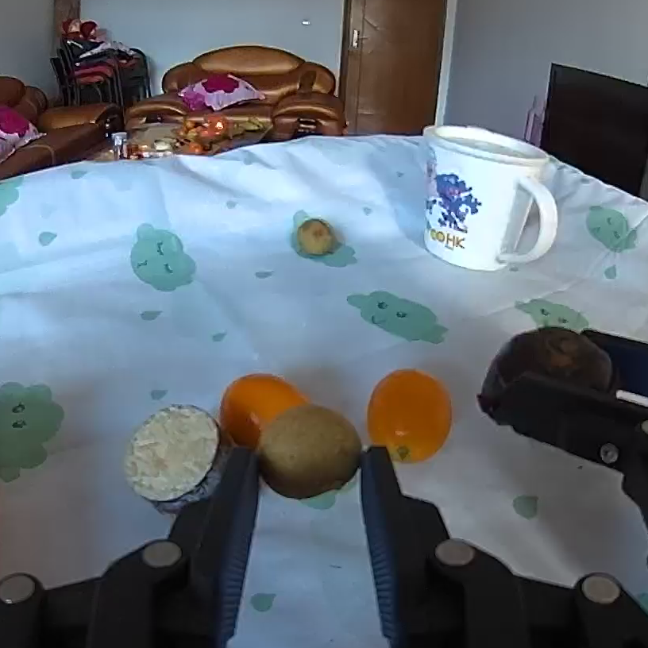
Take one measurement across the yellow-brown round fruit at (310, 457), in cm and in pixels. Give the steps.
Actual size ≈ 2.3 cm
Opposite edges: (294, 407), (322, 492)
Apparent size = √((322 - 294)² + (492 - 407)²) = 89 px
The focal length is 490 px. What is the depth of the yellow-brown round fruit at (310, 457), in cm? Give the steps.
Distance from the camera = focal length × actual size / apparent size = 490 × 2.3 / 89 = 12.7 cm
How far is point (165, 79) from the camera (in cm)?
341.0
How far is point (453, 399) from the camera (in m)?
0.23
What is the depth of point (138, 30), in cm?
346.0
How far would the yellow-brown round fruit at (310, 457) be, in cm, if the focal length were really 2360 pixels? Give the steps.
Distance from the camera = focal length × actual size / apparent size = 2360 × 2.3 / 89 = 61.0 cm
